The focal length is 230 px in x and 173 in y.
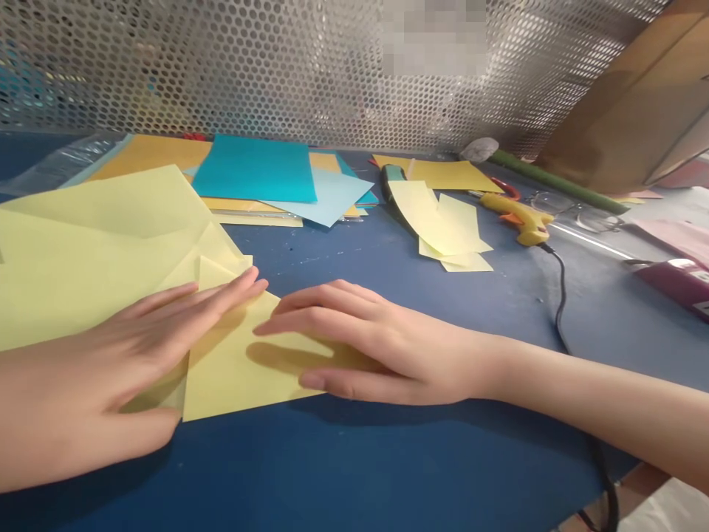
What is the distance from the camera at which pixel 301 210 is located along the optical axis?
0.262 metres

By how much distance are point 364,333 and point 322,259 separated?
4.66 inches

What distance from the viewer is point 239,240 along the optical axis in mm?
214

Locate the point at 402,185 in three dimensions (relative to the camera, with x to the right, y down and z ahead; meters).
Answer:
(0.060, -0.141, 0.319)

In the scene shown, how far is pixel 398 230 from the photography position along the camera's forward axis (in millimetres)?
292

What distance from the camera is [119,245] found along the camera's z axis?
0.165 meters

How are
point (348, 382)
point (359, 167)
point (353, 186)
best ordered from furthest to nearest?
point (359, 167) > point (353, 186) > point (348, 382)

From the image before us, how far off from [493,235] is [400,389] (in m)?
0.301

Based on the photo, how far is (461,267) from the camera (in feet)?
0.897

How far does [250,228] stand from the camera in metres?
0.229

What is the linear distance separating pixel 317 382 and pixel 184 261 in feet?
0.525

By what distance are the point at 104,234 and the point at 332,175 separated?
284 mm

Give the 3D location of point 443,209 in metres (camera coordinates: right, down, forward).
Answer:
(0.122, -0.105, 0.352)

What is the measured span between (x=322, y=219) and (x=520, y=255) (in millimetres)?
254

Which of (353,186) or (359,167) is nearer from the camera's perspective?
(353,186)

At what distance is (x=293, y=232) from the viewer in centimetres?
24.2

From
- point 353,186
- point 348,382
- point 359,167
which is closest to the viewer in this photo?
point 348,382

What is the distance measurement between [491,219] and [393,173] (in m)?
0.170

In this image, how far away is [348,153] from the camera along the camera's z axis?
43.3 centimetres

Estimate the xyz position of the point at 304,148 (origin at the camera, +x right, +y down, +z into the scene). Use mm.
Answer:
(-85, -259, 377)

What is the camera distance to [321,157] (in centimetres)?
38.0

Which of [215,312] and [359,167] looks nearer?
[215,312]
